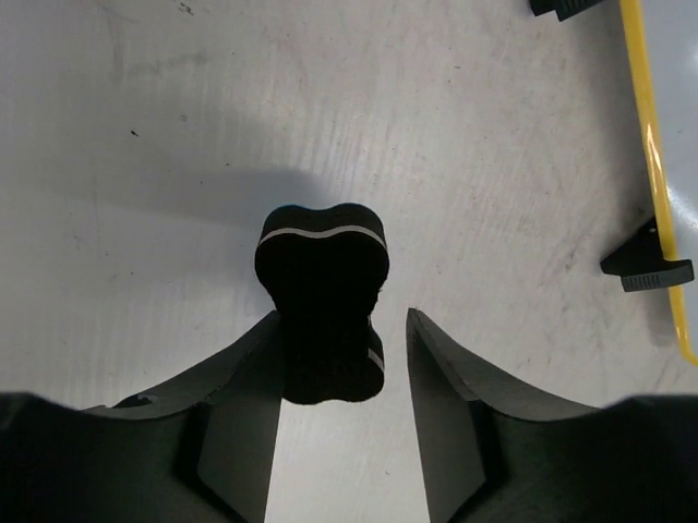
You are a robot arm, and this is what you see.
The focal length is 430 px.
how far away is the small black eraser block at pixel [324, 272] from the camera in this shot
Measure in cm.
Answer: 12.8 centimetres
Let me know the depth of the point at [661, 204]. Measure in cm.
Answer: 19.8 centimetres
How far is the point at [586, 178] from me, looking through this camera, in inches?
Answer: 8.3 inches
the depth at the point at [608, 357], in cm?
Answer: 27.0 centimetres
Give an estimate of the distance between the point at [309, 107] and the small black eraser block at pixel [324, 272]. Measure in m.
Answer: 0.066 metres
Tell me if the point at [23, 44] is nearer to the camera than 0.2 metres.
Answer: yes
